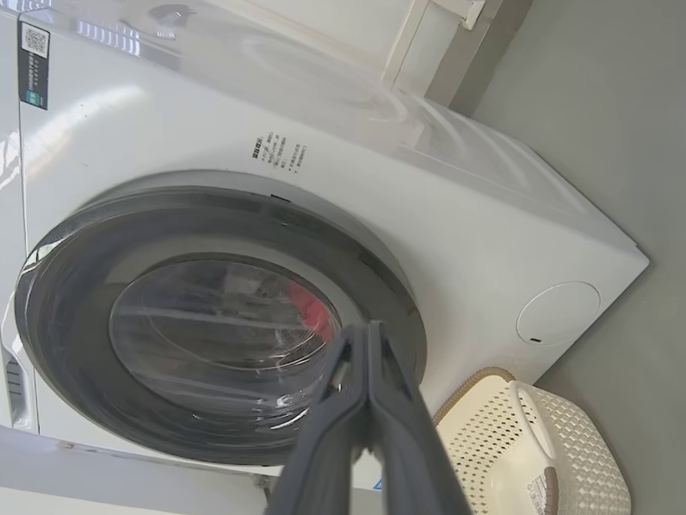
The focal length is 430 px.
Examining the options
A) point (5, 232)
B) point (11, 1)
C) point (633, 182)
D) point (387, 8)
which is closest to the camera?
point (11, 1)

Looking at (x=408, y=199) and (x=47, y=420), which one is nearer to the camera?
(x=408, y=199)

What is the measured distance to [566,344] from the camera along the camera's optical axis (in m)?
0.548

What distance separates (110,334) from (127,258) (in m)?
0.138

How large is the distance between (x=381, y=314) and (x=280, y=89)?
23.5cm

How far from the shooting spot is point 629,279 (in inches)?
19.09

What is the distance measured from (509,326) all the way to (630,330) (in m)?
0.144

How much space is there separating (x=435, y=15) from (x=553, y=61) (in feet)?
1.193

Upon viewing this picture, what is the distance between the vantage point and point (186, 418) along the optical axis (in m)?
0.589

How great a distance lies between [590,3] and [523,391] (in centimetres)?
73.6

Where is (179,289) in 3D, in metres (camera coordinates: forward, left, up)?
(0.495, 0.192, -0.038)

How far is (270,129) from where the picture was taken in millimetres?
365

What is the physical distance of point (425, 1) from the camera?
0.988m

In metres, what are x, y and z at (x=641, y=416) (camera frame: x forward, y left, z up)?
(0.454, -0.332, -0.177)

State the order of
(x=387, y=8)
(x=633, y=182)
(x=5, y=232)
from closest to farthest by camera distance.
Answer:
(x=5, y=232)
(x=633, y=182)
(x=387, y=8)

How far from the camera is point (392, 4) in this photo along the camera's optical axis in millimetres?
1013

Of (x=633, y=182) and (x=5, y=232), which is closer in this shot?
(x=5, y=232)

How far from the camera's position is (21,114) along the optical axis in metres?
0.351

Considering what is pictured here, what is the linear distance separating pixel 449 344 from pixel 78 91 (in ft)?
1.531

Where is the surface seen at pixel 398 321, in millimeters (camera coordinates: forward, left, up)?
(431, -55, -66)

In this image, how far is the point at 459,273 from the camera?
0.466 metres

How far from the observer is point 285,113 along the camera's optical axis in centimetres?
36.1

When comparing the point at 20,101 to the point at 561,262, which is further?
the point at 561,262
